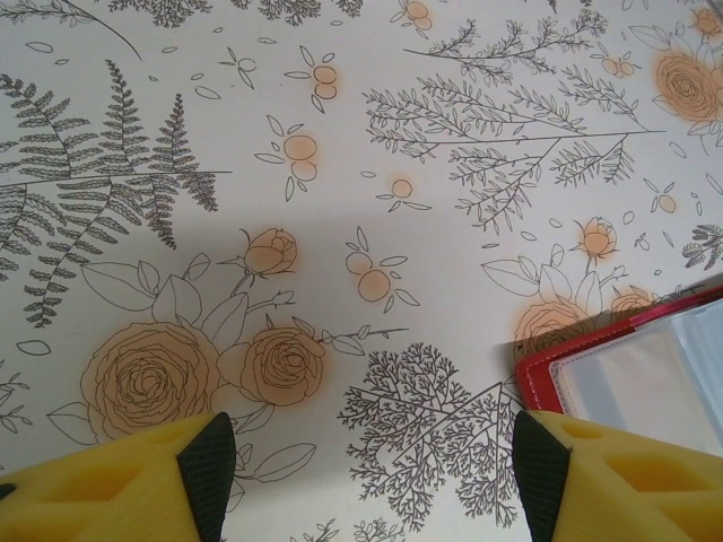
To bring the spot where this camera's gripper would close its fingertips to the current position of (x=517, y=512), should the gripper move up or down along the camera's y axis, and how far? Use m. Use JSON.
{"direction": "down", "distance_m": 0.049}

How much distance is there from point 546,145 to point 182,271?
0.539 ft

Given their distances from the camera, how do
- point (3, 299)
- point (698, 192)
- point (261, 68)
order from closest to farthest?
point (3, 299) < point (261, 68) < point (698, 192)

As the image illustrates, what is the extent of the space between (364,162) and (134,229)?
8.8cm

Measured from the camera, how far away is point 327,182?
170 millimetres

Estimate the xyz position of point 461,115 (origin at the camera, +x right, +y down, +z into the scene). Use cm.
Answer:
(4.2, -6.9, 19.4)

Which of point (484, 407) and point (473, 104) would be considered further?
point (473, 104)

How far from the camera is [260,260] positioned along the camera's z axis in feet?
0.512

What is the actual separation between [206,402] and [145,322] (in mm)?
33

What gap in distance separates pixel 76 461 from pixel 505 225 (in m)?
0.162

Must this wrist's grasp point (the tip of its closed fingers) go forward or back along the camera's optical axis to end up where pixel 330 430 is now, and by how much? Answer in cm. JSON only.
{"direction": "forward", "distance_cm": 5.2}

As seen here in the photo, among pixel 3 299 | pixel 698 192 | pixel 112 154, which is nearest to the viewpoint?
pixel 3 299

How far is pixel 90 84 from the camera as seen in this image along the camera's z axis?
6.30 inches

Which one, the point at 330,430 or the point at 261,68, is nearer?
the point at 330,430

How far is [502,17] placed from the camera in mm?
217

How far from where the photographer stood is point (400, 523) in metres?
0.142

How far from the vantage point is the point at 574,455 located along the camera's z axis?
69 mm

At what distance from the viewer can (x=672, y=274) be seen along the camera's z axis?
0.643 ft

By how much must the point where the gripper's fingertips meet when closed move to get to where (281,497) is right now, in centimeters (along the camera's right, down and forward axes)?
(-2.8, 3.6, 4.3)

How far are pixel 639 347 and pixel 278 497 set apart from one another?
0.143 metres

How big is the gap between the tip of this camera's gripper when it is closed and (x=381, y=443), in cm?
5.9

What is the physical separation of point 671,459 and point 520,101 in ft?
0.579

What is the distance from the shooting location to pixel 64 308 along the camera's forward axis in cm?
13.8

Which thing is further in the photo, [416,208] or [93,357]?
[416,208]

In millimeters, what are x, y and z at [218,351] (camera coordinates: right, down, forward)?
(-48, 26, 144)

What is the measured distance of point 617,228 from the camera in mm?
196

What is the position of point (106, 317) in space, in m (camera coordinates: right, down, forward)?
(-0.083, 0.015, 0.140)
